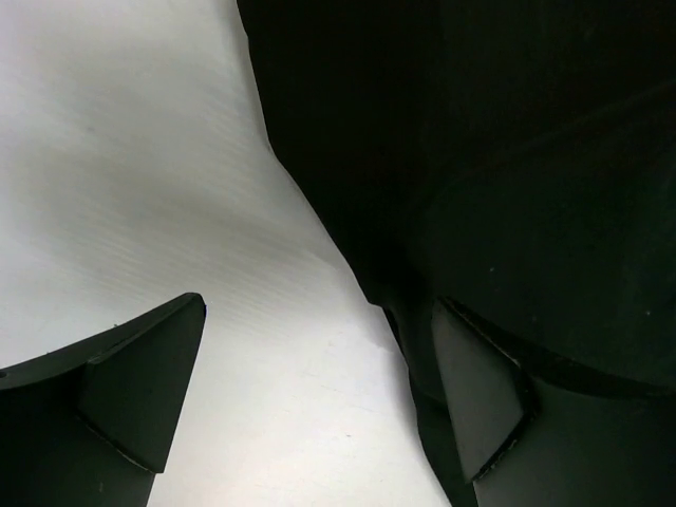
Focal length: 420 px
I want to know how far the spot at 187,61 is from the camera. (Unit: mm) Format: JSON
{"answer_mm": 153}

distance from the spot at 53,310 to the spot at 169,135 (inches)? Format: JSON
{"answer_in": 4.1}

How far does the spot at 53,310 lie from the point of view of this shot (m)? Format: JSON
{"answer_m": 0.196}

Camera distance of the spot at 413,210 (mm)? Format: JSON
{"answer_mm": 197}

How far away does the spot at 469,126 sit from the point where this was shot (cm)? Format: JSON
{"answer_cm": 17.8}

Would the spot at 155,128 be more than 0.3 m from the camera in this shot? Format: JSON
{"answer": false}

